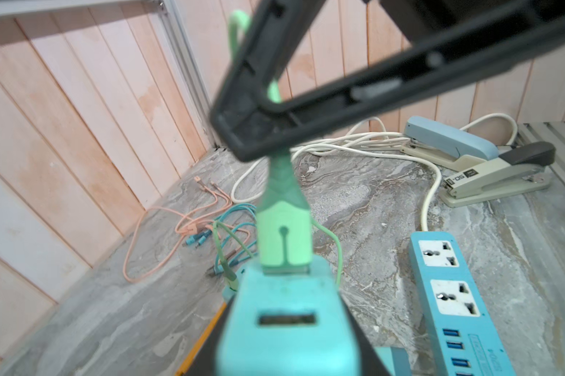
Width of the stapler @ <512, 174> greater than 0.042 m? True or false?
true
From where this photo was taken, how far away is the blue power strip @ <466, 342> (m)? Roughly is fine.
The camera is 0.21 m from the blue power strip @ <466, 342>.
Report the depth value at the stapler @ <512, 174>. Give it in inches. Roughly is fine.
That's 13 in.
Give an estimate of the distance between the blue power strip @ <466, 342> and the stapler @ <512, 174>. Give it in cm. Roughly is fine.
About 24 cm, straight-line.
